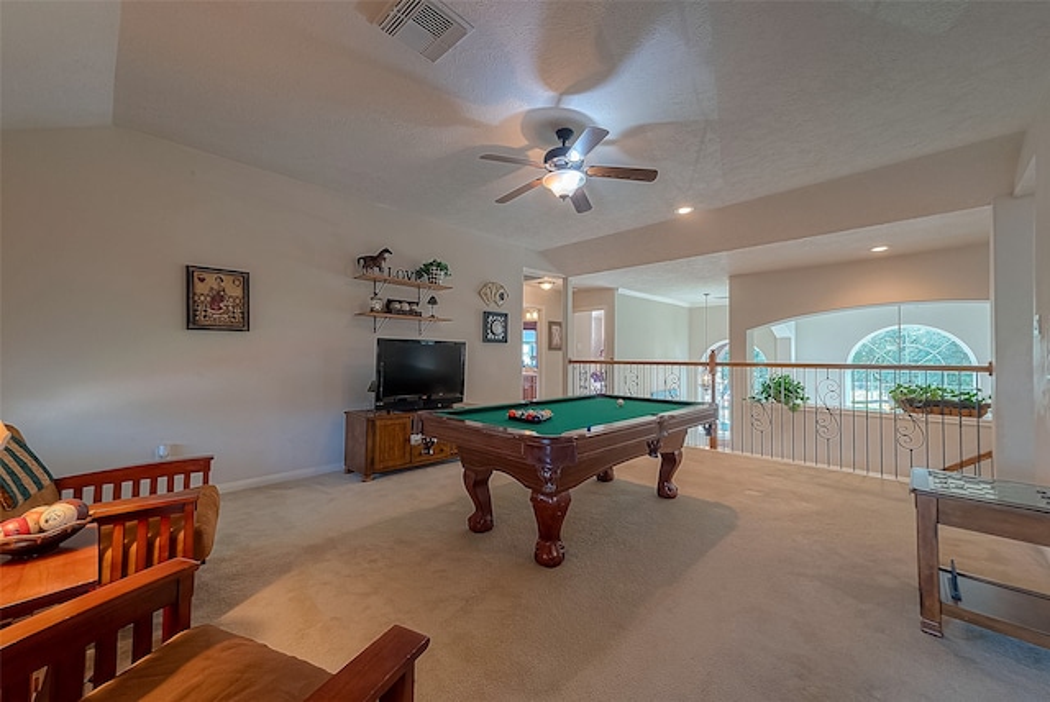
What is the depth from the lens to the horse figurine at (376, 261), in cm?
390.4
